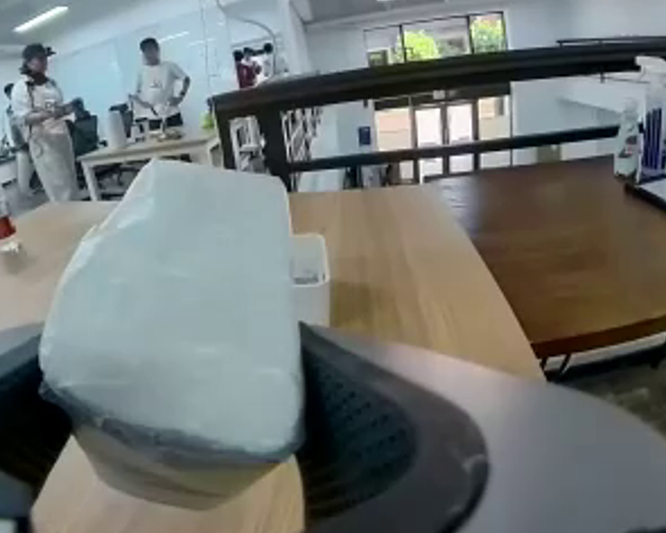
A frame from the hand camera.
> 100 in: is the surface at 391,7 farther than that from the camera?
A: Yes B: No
A: Yes
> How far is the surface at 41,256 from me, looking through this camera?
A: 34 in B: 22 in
B: 22 in
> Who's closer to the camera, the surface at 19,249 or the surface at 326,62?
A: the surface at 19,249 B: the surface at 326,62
A: the surface at 19,249
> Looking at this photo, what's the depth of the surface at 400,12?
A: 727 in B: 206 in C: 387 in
B: 206 in
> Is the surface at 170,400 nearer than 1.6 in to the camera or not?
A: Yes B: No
B: No
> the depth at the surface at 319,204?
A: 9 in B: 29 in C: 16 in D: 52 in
B: 29 in
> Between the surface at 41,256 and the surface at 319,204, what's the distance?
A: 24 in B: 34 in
A: 24 in
